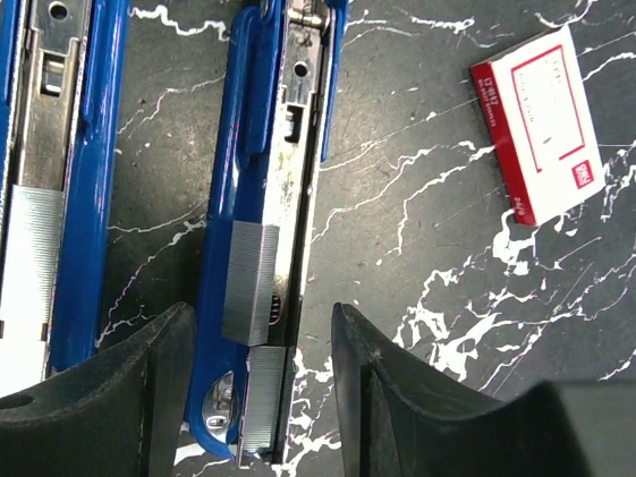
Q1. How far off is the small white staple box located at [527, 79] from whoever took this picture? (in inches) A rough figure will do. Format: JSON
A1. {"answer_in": 7}

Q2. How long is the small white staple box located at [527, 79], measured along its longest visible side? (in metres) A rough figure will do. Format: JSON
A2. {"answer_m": 0.07}

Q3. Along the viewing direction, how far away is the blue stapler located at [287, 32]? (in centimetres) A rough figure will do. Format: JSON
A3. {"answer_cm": 14}

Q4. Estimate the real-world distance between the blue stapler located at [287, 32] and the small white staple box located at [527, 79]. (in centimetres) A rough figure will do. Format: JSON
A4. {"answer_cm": 10}

